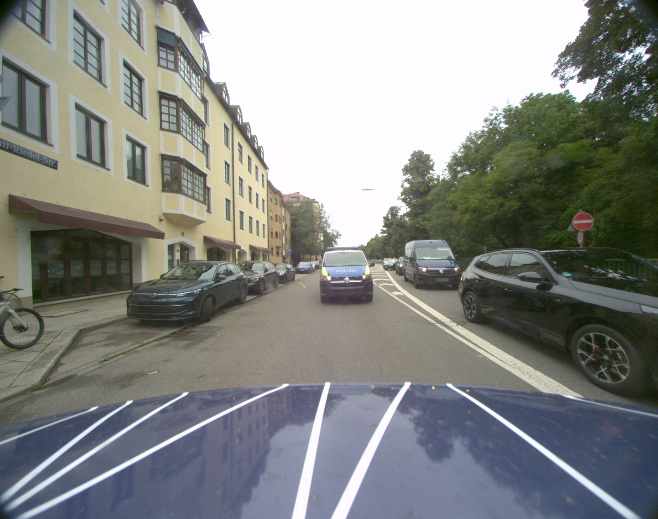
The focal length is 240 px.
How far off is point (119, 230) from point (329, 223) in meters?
55.0

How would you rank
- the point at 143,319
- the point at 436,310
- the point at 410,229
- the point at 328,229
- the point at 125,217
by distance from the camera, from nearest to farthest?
the point at 143,319 < the point at 436,310 < the point at 125,217 < the point at 410,229 < the point at 328,229

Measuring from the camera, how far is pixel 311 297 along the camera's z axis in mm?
10577

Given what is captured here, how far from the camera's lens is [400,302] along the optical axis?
8.93 metres

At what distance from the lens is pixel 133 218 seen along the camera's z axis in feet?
34.0

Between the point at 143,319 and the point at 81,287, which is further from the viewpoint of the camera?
the point at 81,287

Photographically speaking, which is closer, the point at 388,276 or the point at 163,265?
the point at 163,265

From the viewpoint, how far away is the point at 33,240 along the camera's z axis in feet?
23.4

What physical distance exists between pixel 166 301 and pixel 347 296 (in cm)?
500

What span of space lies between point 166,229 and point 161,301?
28.7ft

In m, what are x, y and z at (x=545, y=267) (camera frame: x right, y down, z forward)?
(3.56, 0.14, 3.92)

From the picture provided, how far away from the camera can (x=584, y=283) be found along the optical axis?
424 centimetres

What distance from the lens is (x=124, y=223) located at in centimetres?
971

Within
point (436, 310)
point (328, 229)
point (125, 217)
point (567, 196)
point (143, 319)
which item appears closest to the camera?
point (143, 319)

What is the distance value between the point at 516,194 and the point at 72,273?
24.3m

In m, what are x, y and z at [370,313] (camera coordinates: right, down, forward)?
(1.26, 1.66, 7.21)

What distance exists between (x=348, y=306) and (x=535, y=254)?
59.2ft

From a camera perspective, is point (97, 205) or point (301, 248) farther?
point (301, 248)

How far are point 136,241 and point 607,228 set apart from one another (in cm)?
2209

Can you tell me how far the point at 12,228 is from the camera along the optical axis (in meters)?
6.33

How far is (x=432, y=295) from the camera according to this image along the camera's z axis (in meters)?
10.2

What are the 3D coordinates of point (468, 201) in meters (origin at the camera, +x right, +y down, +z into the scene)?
(10.47, -4.33, 18.01)

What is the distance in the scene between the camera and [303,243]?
53.7 m
